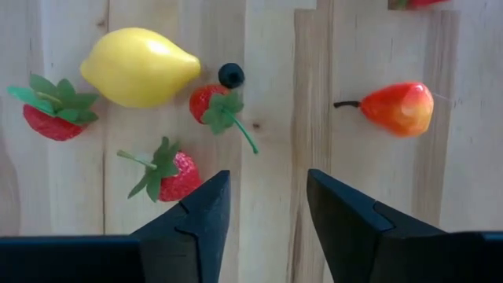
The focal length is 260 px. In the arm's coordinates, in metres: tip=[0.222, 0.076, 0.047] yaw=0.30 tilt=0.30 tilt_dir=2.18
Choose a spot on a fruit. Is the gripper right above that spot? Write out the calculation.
Fruit: at (137, 67)
Spot straight below the gripper: (274, 162)
Error right in the picture ≈ -0.071 m
Error up in the picture ≈ 0.054 m
Picture right, in the arm's axes = (cos(yaw), sin(yaw)) = (cos(0.30), sin(0.30)) = (0.955, 0.296)
Picture up, in the arm's axes = (-sin(yaw), cos(yaw)) = (-0.296, 0.955)
Move = error right × picture right + error up × picture up = -0.071 × (0.955, 0.296) + 0.054 × (-0.296, 0.955) = (-0.084, 0.031) m
Goal = tip + move = (0.222, 0.076) + (-0.084, 0.031) = (0.138, 0.107) m
Length of the move = √((-0.084)² + 0.031²) = 0.090 m
Lined up (within 0.02 m)? 0.090 ≥ 0.02, so no
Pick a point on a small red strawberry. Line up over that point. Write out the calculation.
Small red strawberry: at (58, 115)
Spot straight below the gripper: (274, 162)
Error right in the picture ≈ -0.120 m
Error up in the picture ≈ 0.030 m
Picture right, in the arm's axes = (cos(yaw), sin(yaw)) = (cos(0.30), sin(0.30)) = (0.955, 0.296)
Picture up, in the arm's axes = (-sin(yaw), cos(yaw)) = (-0.296, 0.955)
Move = error right × picture right + error up × picture up = -0.120 × (0.955, 0.296) + 0.030 × (-0.296, 0.955) = (-0.123, -0.007) m
Goal = tip + move = (0.222, 0.076) + (-0.123, -0.007) = (0.099, 0.069) m
Length of the move = √((-0.123)² + (-0.007)²) = 0.123 m
Lined up before the move (within 0.02 m)? 0.123 ≥ 0.02, so no
